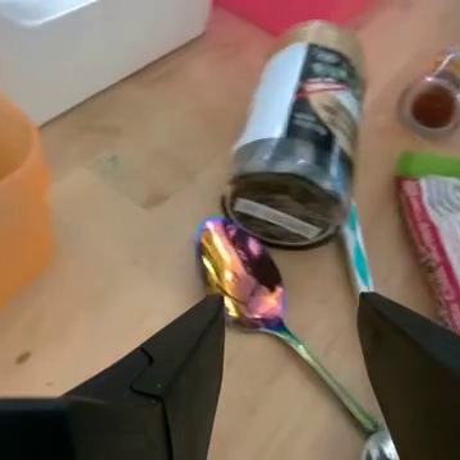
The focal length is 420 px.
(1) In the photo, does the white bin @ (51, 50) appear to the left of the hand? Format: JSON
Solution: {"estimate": true}
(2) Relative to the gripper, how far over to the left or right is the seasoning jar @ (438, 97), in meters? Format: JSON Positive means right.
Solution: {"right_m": 0.104}
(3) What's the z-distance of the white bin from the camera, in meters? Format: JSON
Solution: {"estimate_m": 0.189}
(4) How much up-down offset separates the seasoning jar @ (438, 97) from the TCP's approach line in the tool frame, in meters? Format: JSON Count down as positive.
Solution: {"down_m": -0.048}
